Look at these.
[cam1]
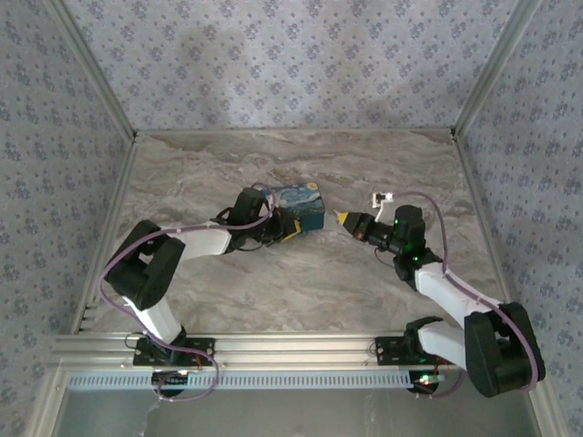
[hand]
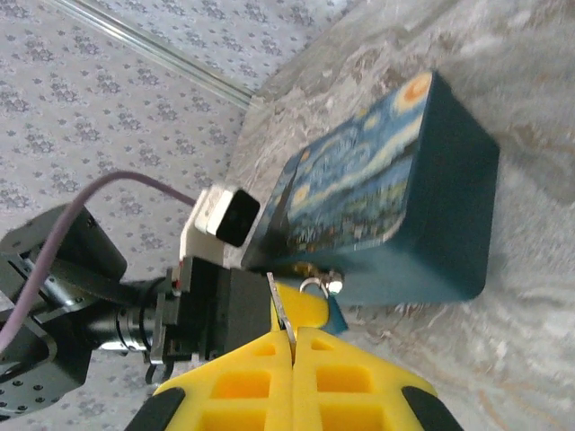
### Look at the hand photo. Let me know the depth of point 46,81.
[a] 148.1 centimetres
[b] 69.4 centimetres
b

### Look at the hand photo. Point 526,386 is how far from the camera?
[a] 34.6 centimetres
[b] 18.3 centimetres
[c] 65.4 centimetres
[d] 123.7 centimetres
b

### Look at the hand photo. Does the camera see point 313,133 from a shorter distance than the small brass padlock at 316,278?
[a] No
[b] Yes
a

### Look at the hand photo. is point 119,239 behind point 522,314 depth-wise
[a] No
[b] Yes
b

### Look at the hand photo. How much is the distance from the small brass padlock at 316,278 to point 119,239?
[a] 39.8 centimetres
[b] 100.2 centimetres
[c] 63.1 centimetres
c

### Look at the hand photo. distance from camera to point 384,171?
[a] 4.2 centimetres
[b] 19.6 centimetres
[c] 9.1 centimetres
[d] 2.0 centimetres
b

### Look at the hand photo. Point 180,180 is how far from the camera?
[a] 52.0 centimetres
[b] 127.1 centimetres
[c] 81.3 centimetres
c

